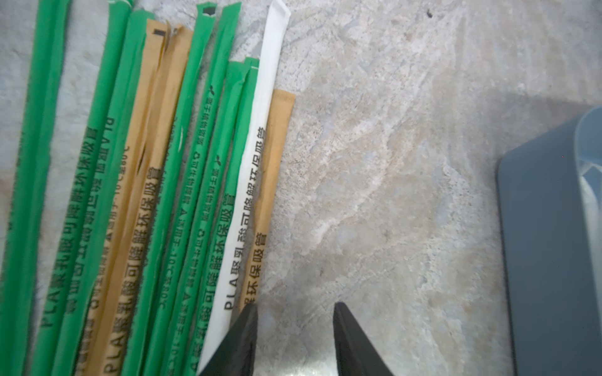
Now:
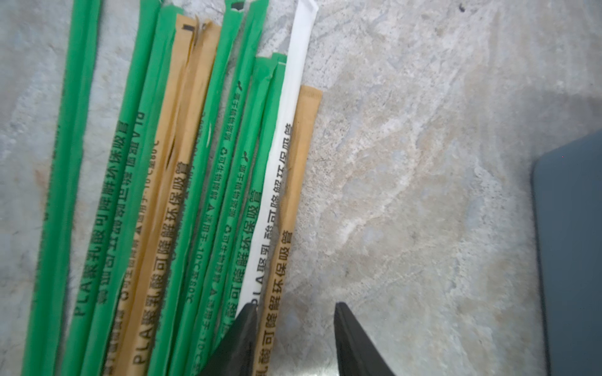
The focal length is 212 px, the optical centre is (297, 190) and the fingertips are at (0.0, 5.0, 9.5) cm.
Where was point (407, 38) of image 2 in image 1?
[378, 42]
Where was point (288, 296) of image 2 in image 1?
[264, 297]
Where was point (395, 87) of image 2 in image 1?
[366, 90]
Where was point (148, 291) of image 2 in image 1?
[120, 298]
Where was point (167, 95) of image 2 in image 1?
[137, 100]
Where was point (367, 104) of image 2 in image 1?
[339, 107]
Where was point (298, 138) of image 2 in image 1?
[272, 141]
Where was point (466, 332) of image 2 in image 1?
[437, 325]
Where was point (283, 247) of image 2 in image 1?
[257, 249]
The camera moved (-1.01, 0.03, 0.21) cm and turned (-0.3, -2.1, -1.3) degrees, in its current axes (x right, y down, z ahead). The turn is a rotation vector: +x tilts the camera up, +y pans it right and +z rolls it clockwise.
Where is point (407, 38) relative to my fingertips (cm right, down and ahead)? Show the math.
In image 1: (378, 42)
Lens distortion: small
With the camera's turn undone = (378, 42) rotated by (0.3, 2.1, 1.3) degrees = (391, 40)
Parallax in x = 391 - 407 = -16 px
Pixels from centre = 391 - 297 = 94 px
Depth = (focal length · move right - pixels from centre · move ahead) / parallax = (212 · (-1.01) - 94 · 0.21) / (-16) = (-214.12 - 19.74) / (-16) = -233.86 / (-16) = 14.6 cm
Right of the camera ≈ 7.6 cm
Down from the camera ≈ -9.9 cm
From the fingertips = (right, down, depth) - fingertips = (7.6, -9.9, 14.6) - (0.0, 5.0, 9.5) = (7.6, -14.9, 5.1) cm
If I closed now, would that point be between the fingertips? no
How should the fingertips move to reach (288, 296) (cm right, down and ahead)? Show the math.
In image 1: (264, 297)
Lens distortion: small
With the camera's turn undone = (264, 297) rotated by (0.3, 2.1, 1.3) degrees = (270, 294)
Parallax in x = 270 - 288 = -18 px
Pixels from centre = 270 - 297 = -27 px
Depth = (focal length · move right - pixels from centre · move ahead) / parallax = (212 · (-1.01) - (-27) · 0.21) / (-18) = (-214.12 - (-5.67)) / (-18) = -208.45 / (-18) = 11.6 cm
Right of the camera ≈ -0.5 cm
Down from the camera ≈ 5.4 cm
From the fingertips = (right, down, depth) - fingertips = (-0.5, 5.4, 11.6) - (0.0, 5.0, 9.5) = (-0.5, 0.4, 2.1) cm
If I closed now, would that point be between the fingertips? no
